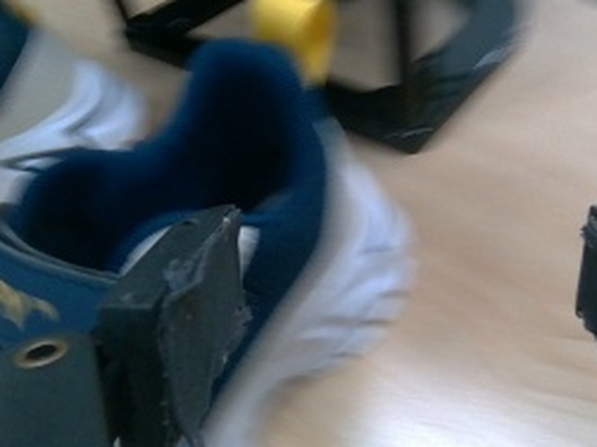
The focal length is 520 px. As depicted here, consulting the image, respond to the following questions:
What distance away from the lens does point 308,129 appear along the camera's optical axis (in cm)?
15.2

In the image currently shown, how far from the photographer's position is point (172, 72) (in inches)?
14.43

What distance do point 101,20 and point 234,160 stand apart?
1.089ft

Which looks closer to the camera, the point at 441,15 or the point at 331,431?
the point at 331,431

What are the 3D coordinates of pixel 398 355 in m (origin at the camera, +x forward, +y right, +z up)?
(0.192, 0.038, -0.050)

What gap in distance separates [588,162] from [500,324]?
0.11 meters

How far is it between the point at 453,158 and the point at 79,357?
22.8 centimetres

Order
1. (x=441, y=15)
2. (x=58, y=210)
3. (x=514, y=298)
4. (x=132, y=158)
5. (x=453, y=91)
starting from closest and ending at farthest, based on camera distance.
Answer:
(x=58, y=210) → (x=132, y=158) → (x=514, y=298) → (x=453, y=91) → (x=441, y=15)

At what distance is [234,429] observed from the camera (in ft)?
0.53

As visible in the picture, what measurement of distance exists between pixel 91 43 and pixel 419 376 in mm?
365

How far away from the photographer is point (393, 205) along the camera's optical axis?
24.5cm

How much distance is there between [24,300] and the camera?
0.12 m

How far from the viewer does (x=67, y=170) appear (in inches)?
5.98

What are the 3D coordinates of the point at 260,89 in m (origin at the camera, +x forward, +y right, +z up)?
(0.158, -0.011, 0.041)

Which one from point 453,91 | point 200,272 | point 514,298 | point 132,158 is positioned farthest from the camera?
point 453,91

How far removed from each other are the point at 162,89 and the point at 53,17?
18.2 cm

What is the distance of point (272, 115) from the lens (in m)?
0.16

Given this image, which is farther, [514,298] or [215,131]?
[514,298]

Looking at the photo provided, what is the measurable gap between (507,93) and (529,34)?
0.07m

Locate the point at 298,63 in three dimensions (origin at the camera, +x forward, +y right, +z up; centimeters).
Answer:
(15.8, 0.0, 4.9)

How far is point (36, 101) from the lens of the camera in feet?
0.88

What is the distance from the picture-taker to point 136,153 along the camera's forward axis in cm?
17.2
